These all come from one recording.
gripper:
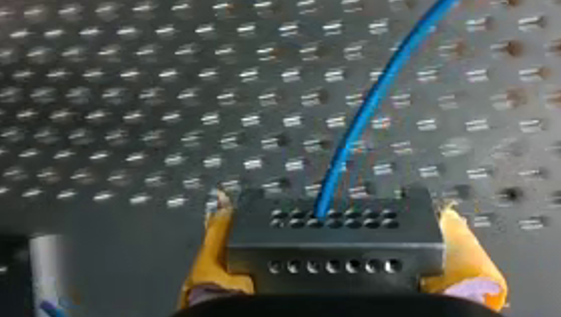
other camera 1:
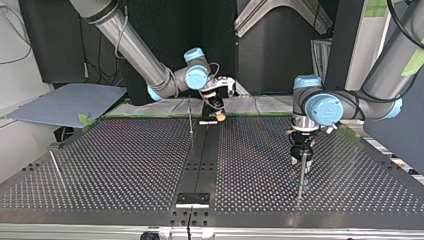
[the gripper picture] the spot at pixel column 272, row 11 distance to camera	26.5 cm
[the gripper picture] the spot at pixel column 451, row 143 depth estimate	24.6 cm
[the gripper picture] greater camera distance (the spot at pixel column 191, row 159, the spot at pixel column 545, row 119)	The spot at pixel column 191, row 159
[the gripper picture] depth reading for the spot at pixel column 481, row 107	24.0 cm
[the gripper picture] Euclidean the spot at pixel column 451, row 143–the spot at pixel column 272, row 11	9.6 cm
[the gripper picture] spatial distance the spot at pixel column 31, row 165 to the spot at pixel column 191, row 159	8.9 cm
